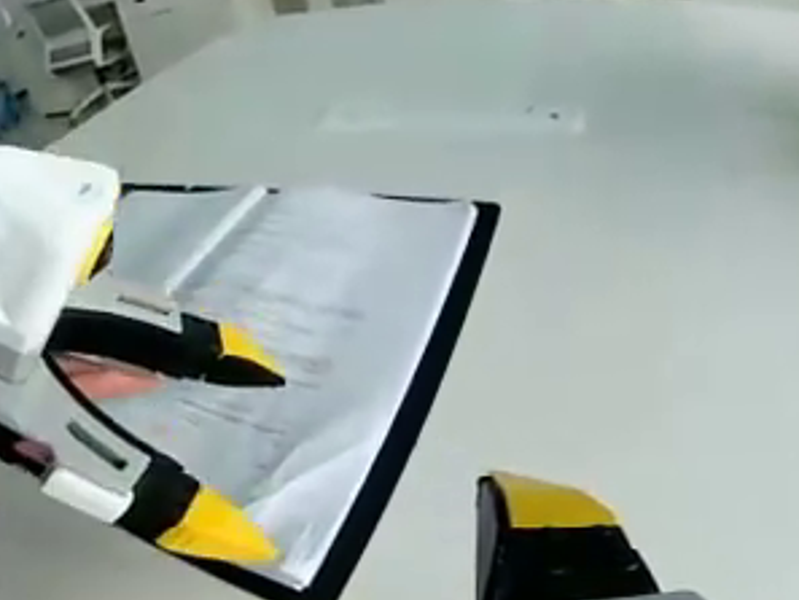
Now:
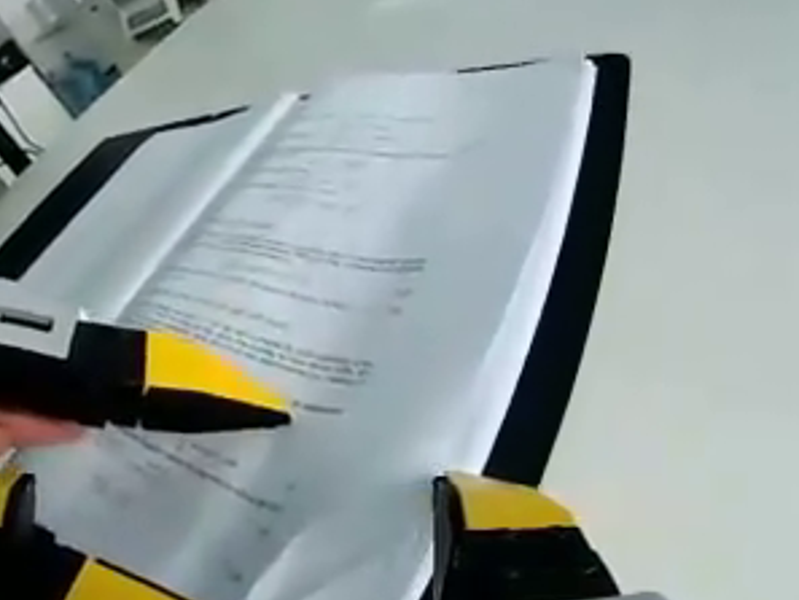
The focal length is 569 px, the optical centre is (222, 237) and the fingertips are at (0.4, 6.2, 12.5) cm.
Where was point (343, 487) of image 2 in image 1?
[318, 426]
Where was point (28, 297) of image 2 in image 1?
[149, 293]
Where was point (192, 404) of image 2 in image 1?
[243, 368]
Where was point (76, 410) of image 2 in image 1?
[171, 371]
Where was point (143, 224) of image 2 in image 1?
[148, 261]
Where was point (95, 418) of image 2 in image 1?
[179, 374]
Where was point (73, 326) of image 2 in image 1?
[180, 315]
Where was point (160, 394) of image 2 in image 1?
[229, 359]
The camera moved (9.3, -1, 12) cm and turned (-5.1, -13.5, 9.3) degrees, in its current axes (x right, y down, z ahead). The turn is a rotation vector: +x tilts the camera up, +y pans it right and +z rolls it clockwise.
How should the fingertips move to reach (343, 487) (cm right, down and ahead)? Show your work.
In image 1: (318, 426)
Lens distortion: large, but it has little effect on this depth
Corrected for the turn = (318, 426) rotated by (5.1, 13.5, -9.3) degrees = (487, 353)
Disparity in x = 487 − 343 = 144 px
Pixels from centre = 487 − 222 = 265 px
Depth = (focal length × move right − pixels from centre × move ahead) ÷ disparity = (569 × 9.3 − 265 × 12) ÷ 144 = (5291.7 − 3180) ÷ 144 = 2111.7 ÷ 144 = 14.7 cm
Right of the camera ≈ 3.4 cm
Down from the camera ≈ 7.1 cm
Offset = (right, down, depth) − fingertips = (3.4, 7.1, 14.7) − (0.4, 6.2, 12.5) = (3.0, 0.9, 2.2) cm
If I closed now, would that point be between the fingertips? no
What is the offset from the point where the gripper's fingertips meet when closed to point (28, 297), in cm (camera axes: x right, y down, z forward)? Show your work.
In image 1: (149, 293)
Lens distortion: small
Corrected for the turn = (149, 293) rotated by (5.1, 13.5, -9.3) degrees = (289, 242)
Disparity in x = 289 − 28 = 261 px
Pixels from centre = 289 − 222 = 67 px
Depth = (focal length × move right − pixels from centre × move ahead) ÷ disparity = (569 × 9.3 − 67 × 12) ÷ 261 = (5291.7 − 804) ÷ 261 = 4487.7 ÷ 261 = 17.2 cm
Right of the camera ≈ -6.2 cm
Down from the camera ≈ 1.9 cm
Offset = (right, down, depth) − fingertips = (-6.2, 1.9, 17.2) − (0.4, 6.2, 12.5) = (-6.6, -4.3, 4.7) cm
If I closed now, would that point be between the fingertips? no
